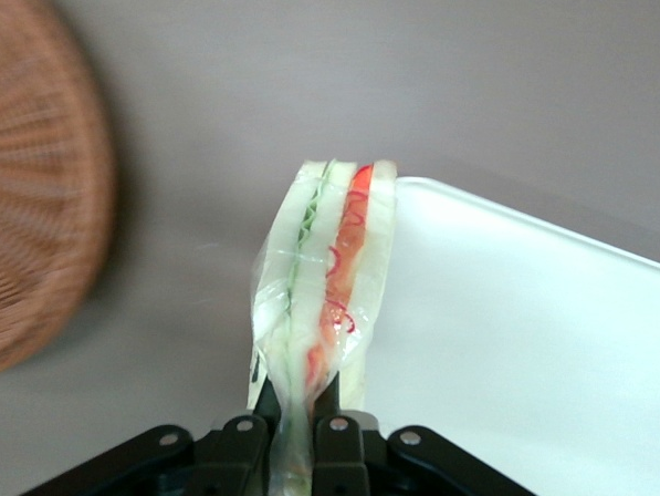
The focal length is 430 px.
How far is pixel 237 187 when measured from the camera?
304mm

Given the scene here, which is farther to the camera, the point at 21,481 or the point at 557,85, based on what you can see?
the point at 21,481

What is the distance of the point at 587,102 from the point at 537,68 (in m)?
0.042

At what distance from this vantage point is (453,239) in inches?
12.08

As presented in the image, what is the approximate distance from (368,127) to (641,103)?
0.609 ft

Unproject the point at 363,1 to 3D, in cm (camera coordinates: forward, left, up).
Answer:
(27.9, -2.2, 16.0)

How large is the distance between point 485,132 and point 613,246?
0.127 metres

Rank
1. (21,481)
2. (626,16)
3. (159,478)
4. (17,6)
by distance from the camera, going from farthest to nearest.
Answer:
(21,481), (626,16), (17,6), (159,478)

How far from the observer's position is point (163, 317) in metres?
0.325

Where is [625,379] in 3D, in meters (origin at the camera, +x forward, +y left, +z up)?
(0.325, -0.229, -0.102)

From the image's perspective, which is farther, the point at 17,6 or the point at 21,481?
the point at 21,481

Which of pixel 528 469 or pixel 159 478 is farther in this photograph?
pixel 528 469

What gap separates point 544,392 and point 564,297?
78mm

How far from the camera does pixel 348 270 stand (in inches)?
6.07

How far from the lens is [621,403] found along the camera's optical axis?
1.081ft

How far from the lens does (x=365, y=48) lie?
28.5 cm

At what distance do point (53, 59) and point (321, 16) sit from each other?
0.160 meters

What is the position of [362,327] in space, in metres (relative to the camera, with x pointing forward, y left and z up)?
(0.147, -0.011, -0.027)

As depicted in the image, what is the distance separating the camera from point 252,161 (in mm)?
301

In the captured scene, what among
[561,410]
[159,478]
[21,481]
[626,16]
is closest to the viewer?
[159,478]

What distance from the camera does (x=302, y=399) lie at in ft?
0.424

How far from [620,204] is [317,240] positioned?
0.255 m

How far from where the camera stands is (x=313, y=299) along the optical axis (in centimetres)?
14.6
